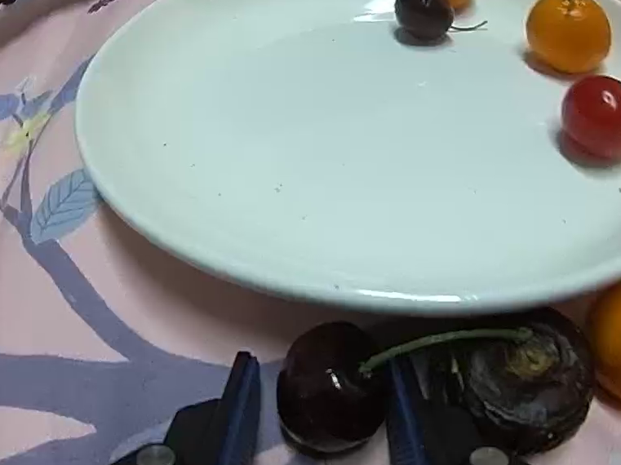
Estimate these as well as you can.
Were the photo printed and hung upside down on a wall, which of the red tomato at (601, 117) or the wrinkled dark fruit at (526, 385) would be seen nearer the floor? The red tomato
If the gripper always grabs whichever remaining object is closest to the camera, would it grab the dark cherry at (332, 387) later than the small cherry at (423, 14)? No
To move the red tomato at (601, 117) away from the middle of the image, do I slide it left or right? Right
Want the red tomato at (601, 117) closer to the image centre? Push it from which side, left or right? Right
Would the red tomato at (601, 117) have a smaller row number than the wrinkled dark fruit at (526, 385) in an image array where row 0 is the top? Yes
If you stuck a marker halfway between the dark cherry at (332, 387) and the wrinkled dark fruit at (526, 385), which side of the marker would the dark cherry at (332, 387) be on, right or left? Left
